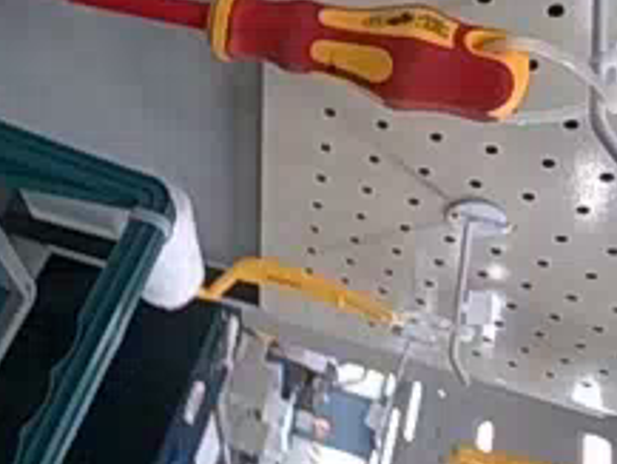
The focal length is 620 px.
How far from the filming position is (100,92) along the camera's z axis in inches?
16.61

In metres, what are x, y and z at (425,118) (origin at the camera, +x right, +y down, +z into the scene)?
(0.059, -0.059, 0.325)

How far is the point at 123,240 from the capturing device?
213mm

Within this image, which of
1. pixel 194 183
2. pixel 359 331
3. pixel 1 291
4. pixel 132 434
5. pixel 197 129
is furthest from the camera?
pixel 132 434

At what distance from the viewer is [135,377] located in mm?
1600

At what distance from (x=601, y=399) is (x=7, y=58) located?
53.4 cm

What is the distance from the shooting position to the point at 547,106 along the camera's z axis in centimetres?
29.8

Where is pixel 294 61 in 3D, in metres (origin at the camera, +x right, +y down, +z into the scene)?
(-0.005, -0.055, 0.196)

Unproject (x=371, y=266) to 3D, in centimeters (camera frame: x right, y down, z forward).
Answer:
(4.4, 2.4, 45.6)

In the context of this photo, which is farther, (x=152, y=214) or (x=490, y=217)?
(x=490, y=217)

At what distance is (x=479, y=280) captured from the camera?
433 mm

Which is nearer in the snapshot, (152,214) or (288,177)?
(152,214)

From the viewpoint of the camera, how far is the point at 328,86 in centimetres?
32.4

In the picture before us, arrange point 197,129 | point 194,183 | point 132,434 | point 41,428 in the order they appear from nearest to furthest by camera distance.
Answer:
point 41,428, point 197,129, point 194,183, point 132,434

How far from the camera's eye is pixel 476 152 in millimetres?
335

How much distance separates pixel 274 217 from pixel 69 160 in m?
0.224

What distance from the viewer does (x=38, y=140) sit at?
22.6 centimetres

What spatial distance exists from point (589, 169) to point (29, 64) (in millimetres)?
364

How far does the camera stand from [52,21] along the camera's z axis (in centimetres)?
37.8

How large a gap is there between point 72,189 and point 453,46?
14.9 centimetres

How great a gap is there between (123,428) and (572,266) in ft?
4.510

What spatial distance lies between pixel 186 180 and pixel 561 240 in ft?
0.887

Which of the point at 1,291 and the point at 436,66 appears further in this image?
the point at 1,291
